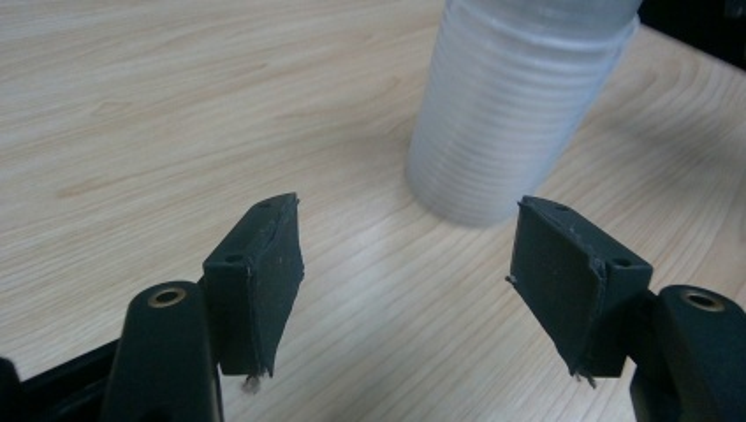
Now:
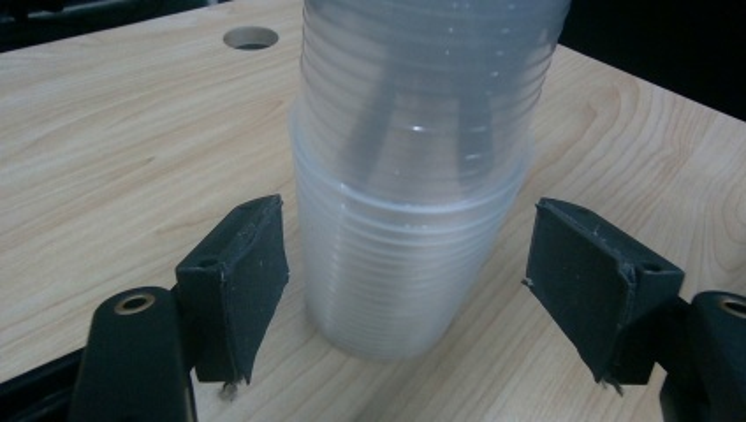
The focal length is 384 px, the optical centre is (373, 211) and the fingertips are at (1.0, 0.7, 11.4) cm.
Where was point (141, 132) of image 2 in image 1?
[253, 45]
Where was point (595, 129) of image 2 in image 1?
[656, 88]
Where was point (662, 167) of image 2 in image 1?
[717, 125]
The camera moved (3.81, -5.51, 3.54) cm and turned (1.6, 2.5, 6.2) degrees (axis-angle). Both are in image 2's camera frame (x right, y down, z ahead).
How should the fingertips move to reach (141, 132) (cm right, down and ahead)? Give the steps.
Same point in image 1: (253, 45)
Lens distortion: small
With the camera's turn undone = (253, 45) rotated by (-1.6, -2.5, -6.2) degrees = (219, 70)
Disparity in x = 219 - 141 = 78 px
Pixels from centre = 219 - 373 = -154 px
Depth = (focal length * move right - pixels from centre * move ahead) / disparity = (384 * 3.81 - (-154) * 3.54) / 78 = (1463.04 - (-545.16)) / 78 = 2008.2 / 78 = 25.7 cm
Right of the camera = (x - centre x) * depth / focal length = (141 - 373) * 25.7 / 384 = -15.5 cm
Down from the camera = (y - centre y) * depth / focal length = (132 - 211) * 25.7 / 384 = -5.3 cm
From the fingertips = (right, down, depth) - fingertips = (-15.5, -5.3, 25.7) - (1.0, 0.7, 11.4) = (-16.5, -6.0, 14.3) cm
Between the fingers? no
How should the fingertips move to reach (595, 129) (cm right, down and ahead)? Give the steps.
Same point in image 1: (656, 88)
Lens distortion: small
With the camera's turn undone = (656, 88) rotated by (-1.6, -2.5, -6.2) degrees = (615, 75)
Disparity in y = 75 - 129 = -54 px
Pixels from centre = 75 - 211 = -136 px
Depth = (focal length * move down - pixels from centre * move ahead) / disparity = (384 * (-5.51) - (-136) * 3.54) / (-54) = (-2115.84 - (-481.44)) / (-54) = -1634.4 / (-54) = 30.3 cm
Right of the camera ≈ 17.7 cm
Down from the camera ≈ -6.6 cm
From the fingertips = (right, down, depth) - fingertips = (17.7, -6.6, 30.3) - (1.0, 0.7, 11.4) = (16.7, -7.3, 18.9) cm
Between the fingers? no
